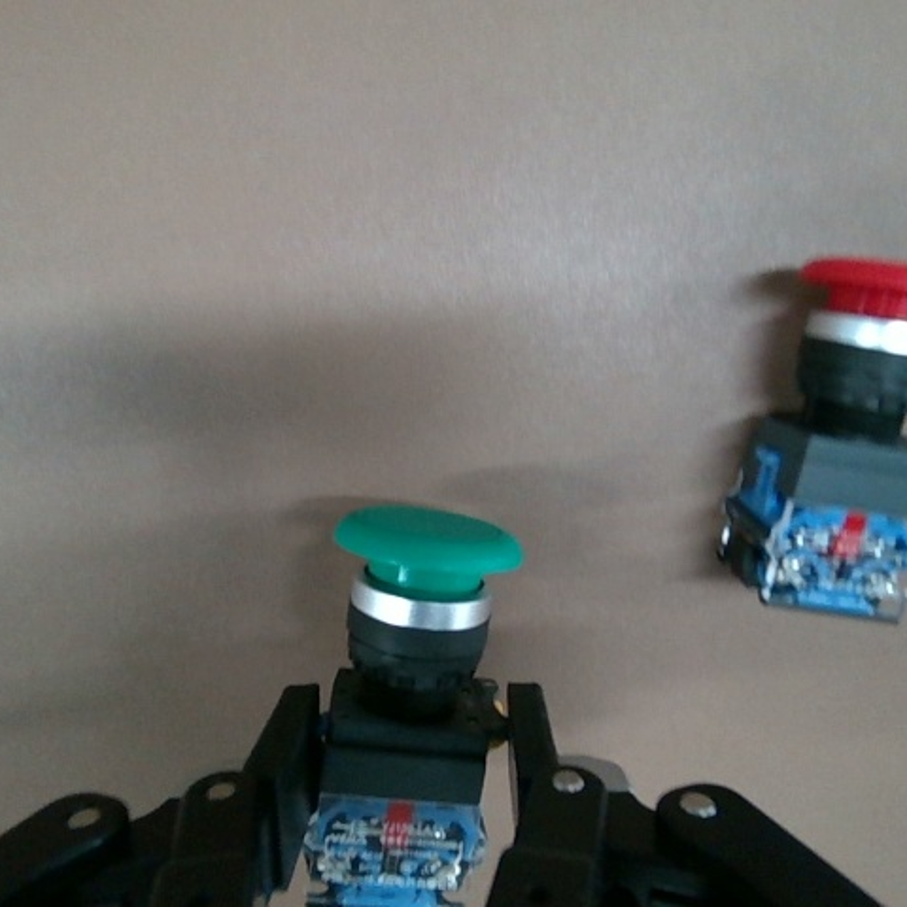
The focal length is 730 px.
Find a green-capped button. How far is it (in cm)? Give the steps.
Pixel: (431, 556)
Endpoints: (336, 539), (513, 568)
Size in the image = sqrt((513 - 336)^2 + (568 - 539)^2) = 179 px
True size: about 3.6 cm
Distance = focal length * true size / size in the image = 730 * 3.6 / 179 = 14.7 cm
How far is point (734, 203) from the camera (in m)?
0.17
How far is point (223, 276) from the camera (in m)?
0.17
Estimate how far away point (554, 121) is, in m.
0.17
